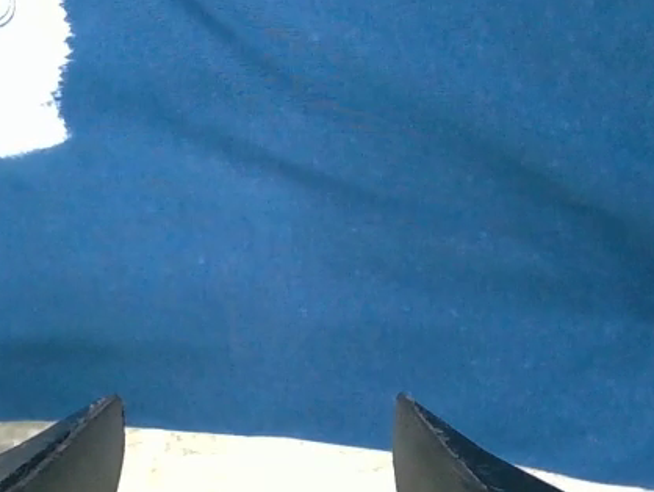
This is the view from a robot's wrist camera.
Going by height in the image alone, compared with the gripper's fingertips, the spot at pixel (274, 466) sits lower.
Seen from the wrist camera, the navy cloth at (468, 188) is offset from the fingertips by 72mm to the right.
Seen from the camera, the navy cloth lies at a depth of 216mm.
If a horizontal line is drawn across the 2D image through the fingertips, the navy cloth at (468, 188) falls above it.
